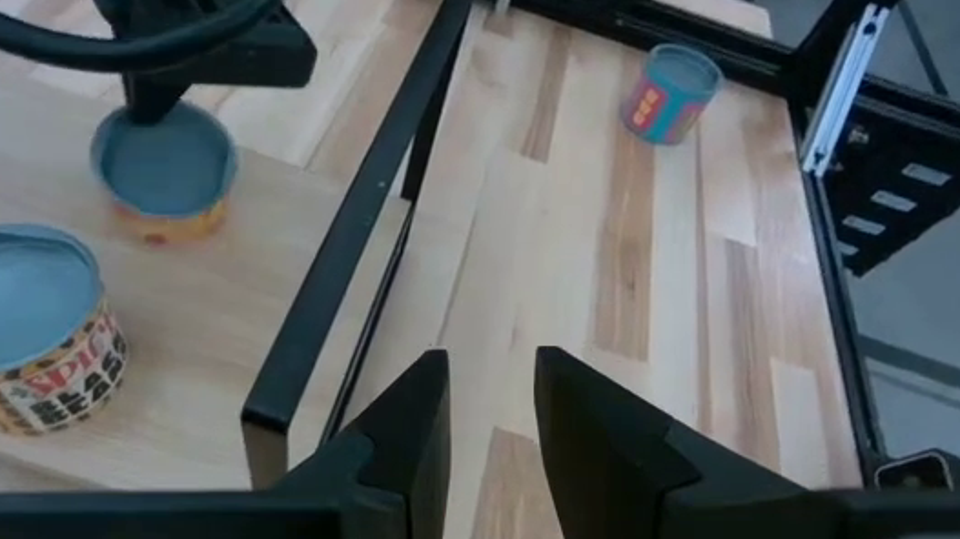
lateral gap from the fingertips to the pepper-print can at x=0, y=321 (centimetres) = left: 16.9
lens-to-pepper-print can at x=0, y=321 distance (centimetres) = 21.3
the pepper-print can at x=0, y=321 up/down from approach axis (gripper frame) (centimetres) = down: 3.4
